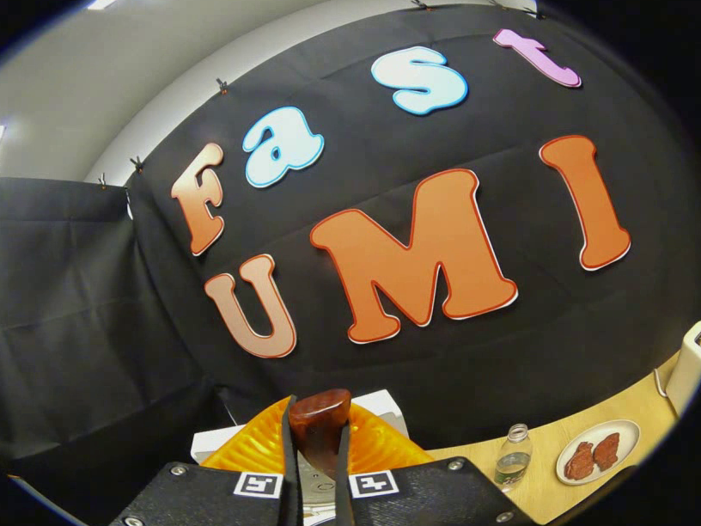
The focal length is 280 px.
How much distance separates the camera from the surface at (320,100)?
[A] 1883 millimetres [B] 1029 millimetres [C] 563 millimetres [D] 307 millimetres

C

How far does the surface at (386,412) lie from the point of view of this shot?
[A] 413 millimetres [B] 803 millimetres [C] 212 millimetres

C

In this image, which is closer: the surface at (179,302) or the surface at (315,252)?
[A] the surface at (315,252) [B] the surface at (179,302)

A

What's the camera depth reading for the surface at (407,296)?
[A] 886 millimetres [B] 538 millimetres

B

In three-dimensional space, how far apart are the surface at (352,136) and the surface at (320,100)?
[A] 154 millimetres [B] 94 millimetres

A

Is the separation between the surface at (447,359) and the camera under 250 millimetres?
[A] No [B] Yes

A

